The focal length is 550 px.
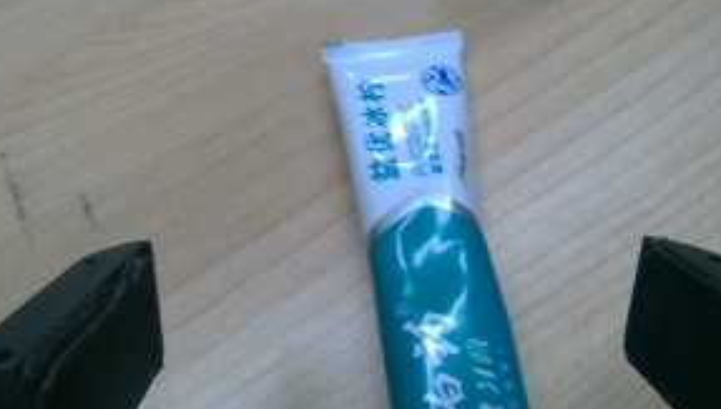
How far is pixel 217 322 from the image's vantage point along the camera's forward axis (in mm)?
158

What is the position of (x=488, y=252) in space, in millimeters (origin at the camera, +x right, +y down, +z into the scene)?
(37, 14, 160)

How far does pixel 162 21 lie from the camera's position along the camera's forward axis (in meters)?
0.207

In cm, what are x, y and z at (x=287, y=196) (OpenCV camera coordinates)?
(-2.3, -0.2, 17.3)

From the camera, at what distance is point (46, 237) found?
0.173 metres

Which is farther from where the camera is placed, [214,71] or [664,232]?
[214,71]

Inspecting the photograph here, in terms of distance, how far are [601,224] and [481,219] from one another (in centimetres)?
3.4

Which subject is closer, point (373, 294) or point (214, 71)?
point (373, 294)

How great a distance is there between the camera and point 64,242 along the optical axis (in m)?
0.172

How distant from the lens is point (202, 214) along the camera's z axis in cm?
17.3

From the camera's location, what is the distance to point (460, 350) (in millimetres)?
128

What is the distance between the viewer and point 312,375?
149 millimetres

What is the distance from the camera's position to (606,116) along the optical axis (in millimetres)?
176

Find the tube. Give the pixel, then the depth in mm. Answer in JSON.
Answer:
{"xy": [440, 309], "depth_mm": 134}

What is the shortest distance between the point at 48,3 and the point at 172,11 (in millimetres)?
53

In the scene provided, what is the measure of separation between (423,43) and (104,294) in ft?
0.451

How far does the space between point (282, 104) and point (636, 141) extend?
0.373 feet

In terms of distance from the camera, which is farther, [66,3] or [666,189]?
[66,3]
